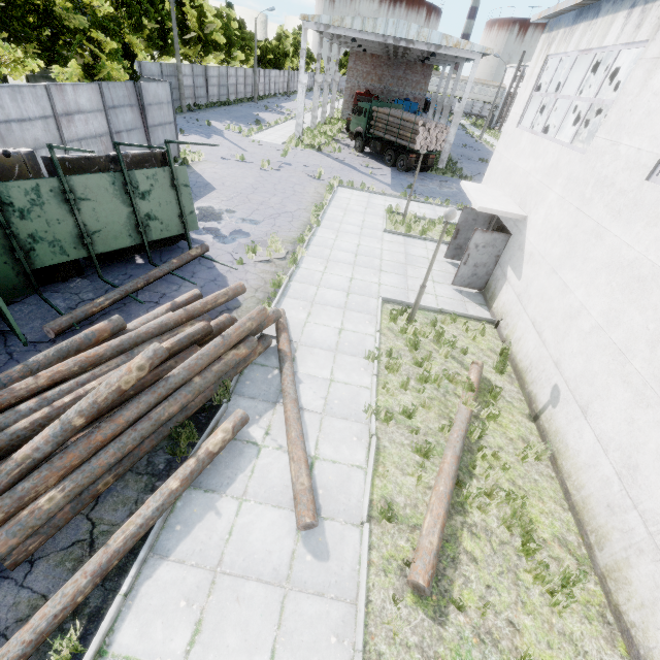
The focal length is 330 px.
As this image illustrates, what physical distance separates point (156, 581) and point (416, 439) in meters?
4.86

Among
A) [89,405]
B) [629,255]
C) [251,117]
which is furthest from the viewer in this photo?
[251,117]

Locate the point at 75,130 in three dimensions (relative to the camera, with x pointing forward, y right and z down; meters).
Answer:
(13.05, -10.05, -7.89)

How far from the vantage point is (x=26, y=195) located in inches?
305

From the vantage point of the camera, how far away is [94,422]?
17.8ft

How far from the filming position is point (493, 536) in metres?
5.51

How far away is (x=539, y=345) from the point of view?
8016mm

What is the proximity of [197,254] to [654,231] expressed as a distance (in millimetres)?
11165

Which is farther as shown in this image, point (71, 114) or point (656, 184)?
point (71, 114)

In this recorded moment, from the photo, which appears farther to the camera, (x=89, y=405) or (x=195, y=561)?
(x=89, y=405)

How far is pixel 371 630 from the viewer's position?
14.3ft

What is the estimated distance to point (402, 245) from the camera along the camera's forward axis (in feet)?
47.8

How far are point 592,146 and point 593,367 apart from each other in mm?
5244

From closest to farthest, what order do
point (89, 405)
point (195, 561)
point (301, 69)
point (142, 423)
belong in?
point (195, 561) → point (89, 405) → point (142, 423) → point (301, 69)

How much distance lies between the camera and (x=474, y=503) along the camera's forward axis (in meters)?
5.67

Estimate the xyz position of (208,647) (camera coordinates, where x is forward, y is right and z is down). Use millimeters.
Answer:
(4020, -1476, 3863)

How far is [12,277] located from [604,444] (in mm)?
13062

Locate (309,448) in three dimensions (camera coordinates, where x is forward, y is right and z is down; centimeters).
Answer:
(629, -38, 225)

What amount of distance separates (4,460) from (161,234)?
7590mm

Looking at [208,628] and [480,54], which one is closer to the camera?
[208,628]

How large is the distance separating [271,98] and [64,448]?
65.0 m

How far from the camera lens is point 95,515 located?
492 cm

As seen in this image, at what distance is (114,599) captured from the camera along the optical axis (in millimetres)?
4129
